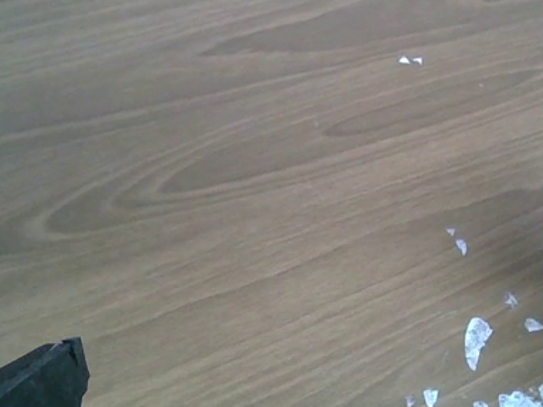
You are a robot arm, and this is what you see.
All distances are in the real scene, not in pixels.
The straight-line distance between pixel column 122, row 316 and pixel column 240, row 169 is 97 millimeters.
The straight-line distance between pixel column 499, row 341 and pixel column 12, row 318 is 247 millimeters.
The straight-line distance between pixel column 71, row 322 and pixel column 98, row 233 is 45 millimeters.
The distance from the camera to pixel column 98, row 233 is 297 millimeters.
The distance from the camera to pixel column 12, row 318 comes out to 281 millimeters.
